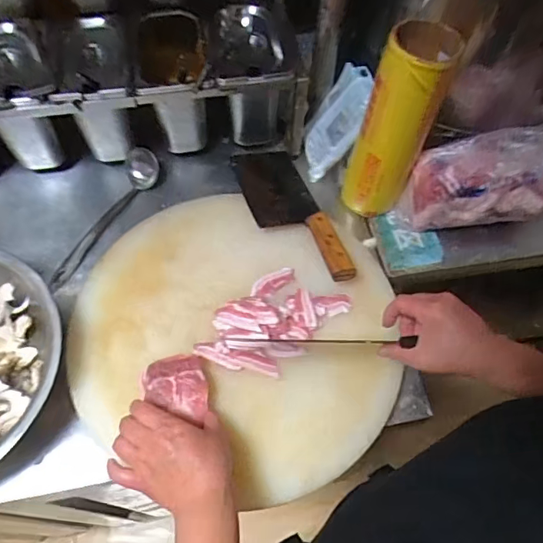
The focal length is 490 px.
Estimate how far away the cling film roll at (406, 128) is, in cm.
64.4
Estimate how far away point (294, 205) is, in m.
0.683
